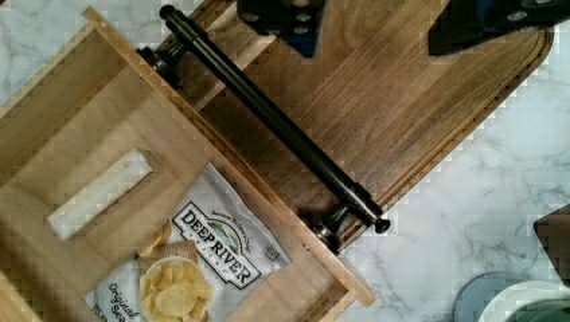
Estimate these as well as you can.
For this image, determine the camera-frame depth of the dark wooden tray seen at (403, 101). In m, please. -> ~0.45 m
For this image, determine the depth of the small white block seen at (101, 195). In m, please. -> ~0.42 m
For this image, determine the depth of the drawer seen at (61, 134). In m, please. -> ~0.46 m
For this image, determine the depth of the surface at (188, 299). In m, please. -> ~0.40 m
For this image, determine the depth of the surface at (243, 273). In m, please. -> ~0.40 m
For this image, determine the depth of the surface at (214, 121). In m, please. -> ~0.47 m
